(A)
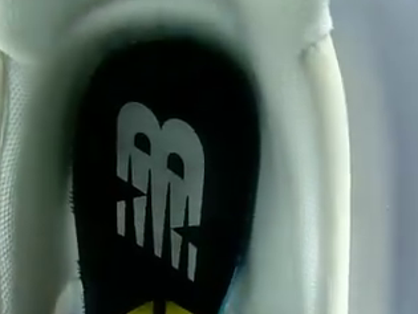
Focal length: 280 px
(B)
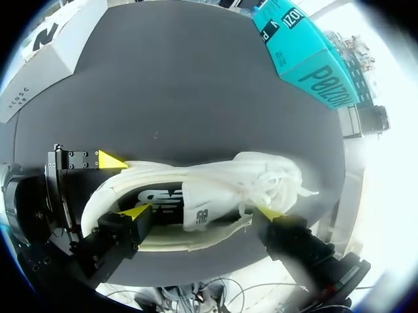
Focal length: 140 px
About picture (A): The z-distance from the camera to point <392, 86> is 14.3 cm.
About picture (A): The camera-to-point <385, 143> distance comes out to 14.1 cm.
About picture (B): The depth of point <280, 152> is 24.2 cm.
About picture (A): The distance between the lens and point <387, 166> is 14.1 cm.
